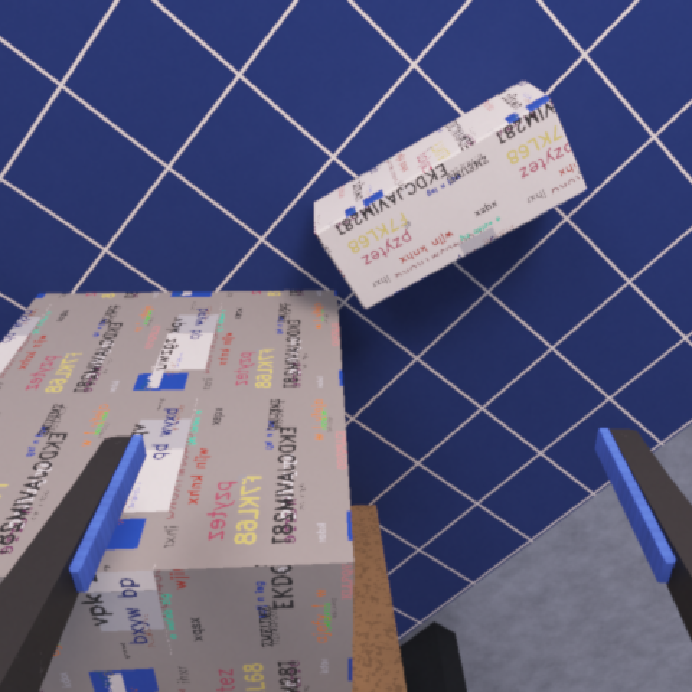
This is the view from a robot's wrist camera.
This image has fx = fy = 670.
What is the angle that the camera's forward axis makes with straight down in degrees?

31

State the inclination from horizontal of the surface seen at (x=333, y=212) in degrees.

90

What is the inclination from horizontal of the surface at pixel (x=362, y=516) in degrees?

74

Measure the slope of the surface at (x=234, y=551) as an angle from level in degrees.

90

